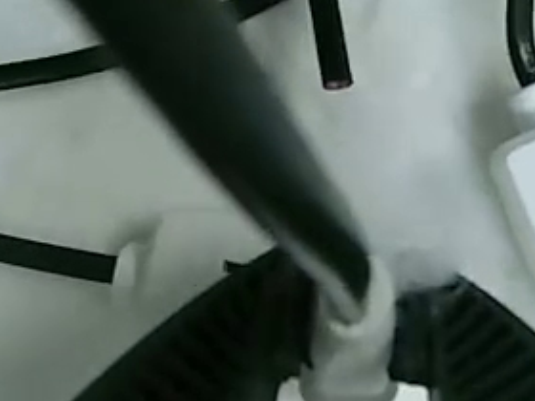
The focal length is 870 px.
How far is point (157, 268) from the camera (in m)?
0.178
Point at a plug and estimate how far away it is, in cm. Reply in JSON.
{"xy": [348, 371], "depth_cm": 12.4}
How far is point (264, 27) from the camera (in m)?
0.181
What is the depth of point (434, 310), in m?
0.122
